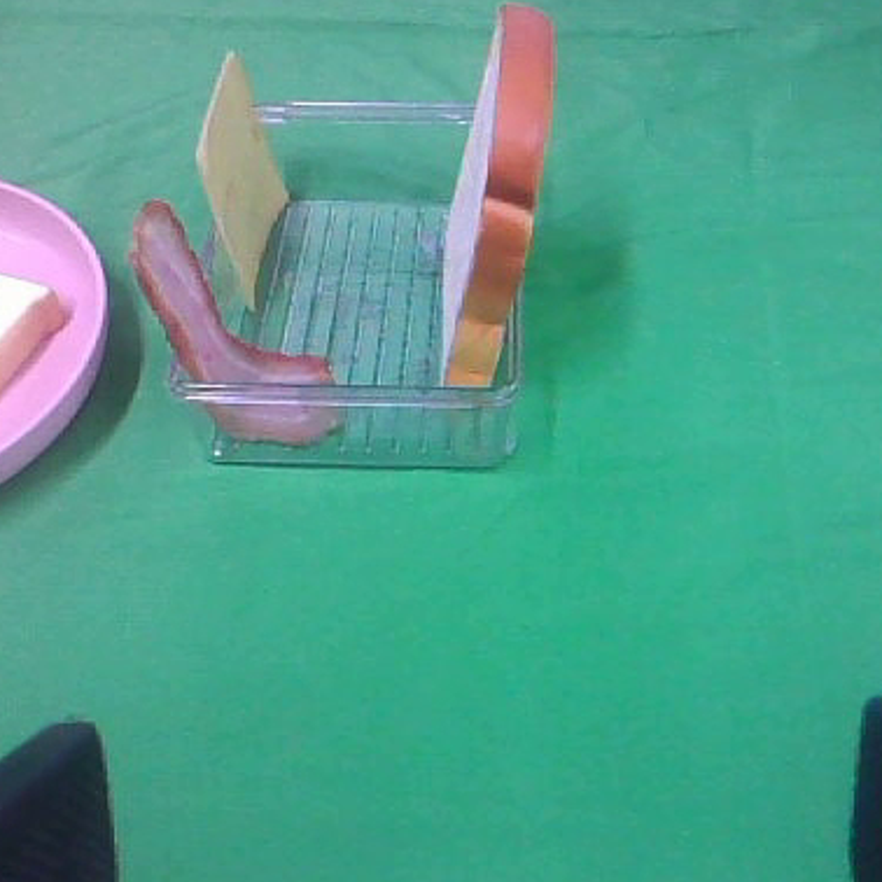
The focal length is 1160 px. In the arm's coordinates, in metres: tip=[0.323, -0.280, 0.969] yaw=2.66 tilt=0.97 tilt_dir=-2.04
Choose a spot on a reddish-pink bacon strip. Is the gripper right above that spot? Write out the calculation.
Reddish-pink bacon strip: at (171, 274)
Where the gripper would land: below the image
Offset right in the image ≈ -0.106 m
Offset up in the image ≈ 0.270 m
Image right, in the arm's axes = (cos(yaw), sin(yaw)) = (cos(2.66), sin(2.66)) = (-0.886, 0.463)
Image up, in the arm's axes = (-sin(yaw), cos(yaw)) = (-0.463, -0.886)
Move = offset right × image right + offset up × image up = -0.106 × (-0.886, 0.463) + 0.270 × (-0.463, -0.886) = (-0.031, -0.288) m
Goal = tip + move = (0.323, -0.280) + (-0.031, -0.288) = (0.292, -0.568) m
Distance to move = √((-0.031)² + (-0.288)²) = 0.290 m
Lined up (within 0.02 m)? 0.290 ≥ 0.02, so no
